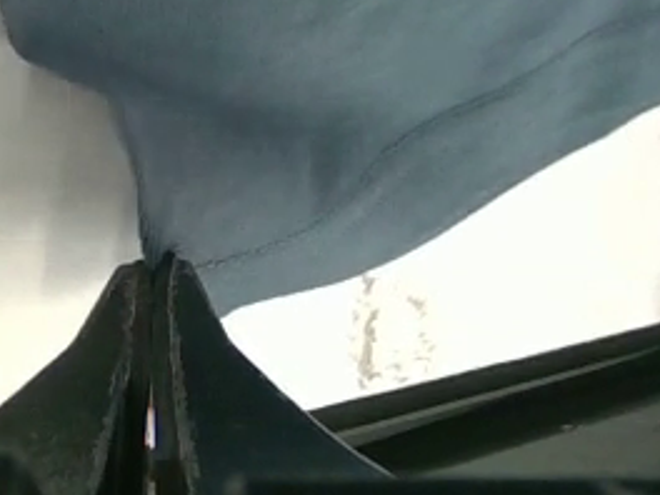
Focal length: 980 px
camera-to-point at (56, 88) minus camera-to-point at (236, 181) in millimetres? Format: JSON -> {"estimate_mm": -33}
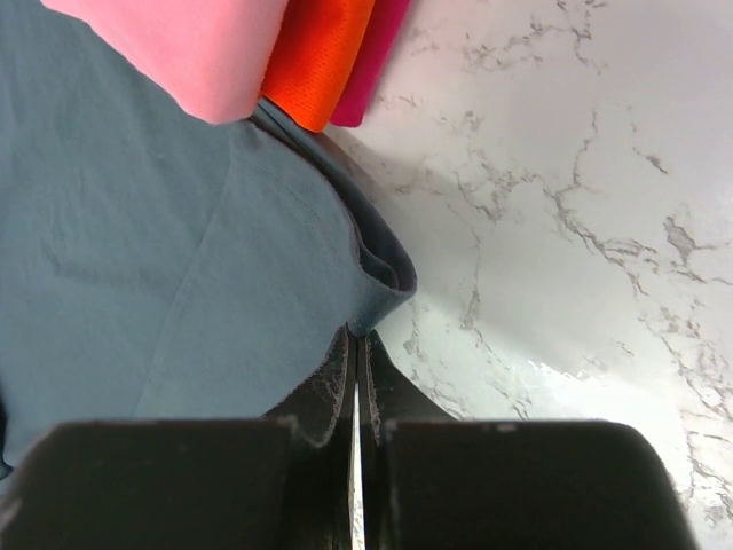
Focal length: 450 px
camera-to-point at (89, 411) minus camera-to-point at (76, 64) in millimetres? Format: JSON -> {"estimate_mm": 80}
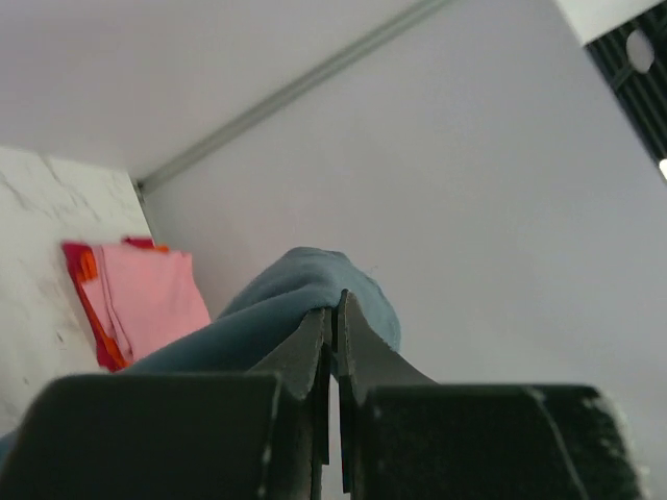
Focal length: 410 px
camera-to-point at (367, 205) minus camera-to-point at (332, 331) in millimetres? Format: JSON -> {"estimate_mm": 720}
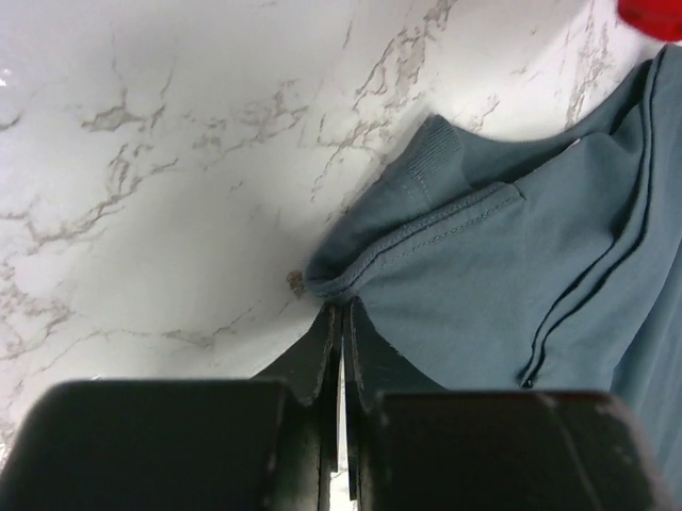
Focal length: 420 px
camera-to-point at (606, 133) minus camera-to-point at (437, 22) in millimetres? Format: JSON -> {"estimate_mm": 68}
